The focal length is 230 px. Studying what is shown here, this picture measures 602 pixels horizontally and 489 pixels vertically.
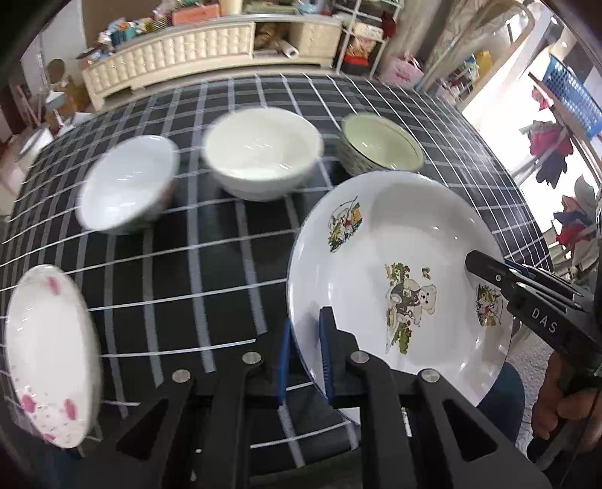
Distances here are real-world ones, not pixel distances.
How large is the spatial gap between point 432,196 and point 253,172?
0.180m

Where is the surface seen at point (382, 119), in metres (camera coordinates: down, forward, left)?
(-0.169, 0.248, -0.100)

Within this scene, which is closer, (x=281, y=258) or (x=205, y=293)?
(x=205, y=293)

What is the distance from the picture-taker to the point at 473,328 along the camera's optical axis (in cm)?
14.0

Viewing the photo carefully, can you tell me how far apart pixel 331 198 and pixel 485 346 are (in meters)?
0.165

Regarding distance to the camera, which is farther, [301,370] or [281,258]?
[281,258]

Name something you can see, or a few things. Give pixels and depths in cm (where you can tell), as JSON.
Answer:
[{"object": "bear plate", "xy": [395, 271], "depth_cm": 15.4}, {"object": "pink-flowered plate", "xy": [45, 350]}]

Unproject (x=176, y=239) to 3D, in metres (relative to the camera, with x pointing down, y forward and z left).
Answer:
(-0.013, 0.200, 0.124)

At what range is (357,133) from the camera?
0.829 feet

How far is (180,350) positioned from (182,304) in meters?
0.041

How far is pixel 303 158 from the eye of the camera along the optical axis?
0.713ft

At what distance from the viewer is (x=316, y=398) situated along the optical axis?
16.5 centimetres

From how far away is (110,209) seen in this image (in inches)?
6.78

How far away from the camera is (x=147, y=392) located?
0.453 ft

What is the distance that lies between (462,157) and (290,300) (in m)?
0.461

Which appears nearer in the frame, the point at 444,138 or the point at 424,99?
the point at 444,138

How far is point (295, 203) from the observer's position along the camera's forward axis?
0.778ft

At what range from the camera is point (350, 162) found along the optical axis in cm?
22.5
